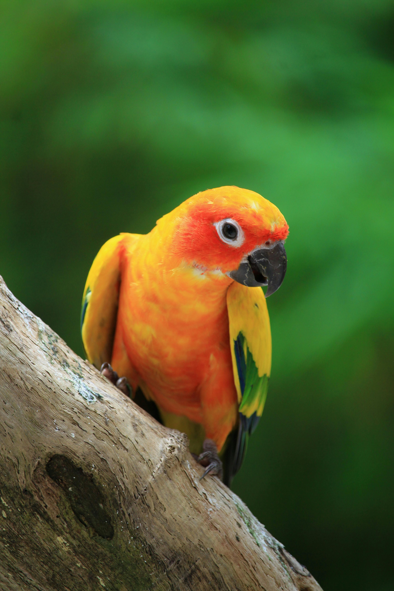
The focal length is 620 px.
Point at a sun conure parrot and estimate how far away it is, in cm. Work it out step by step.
Location: (192, 317)
Endpoints: (196, 194), (204, 475)
Size in the image = √((204 - 196)² + (475 - 194)²) = 281 px
Actual size ≈ 15.5 cm
Distance = focal length × actual size / size in the image = 620 × 15.5 / 281 = 34.2 cm
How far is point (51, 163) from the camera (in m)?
0.462
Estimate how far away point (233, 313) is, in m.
0.333
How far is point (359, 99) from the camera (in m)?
0.474
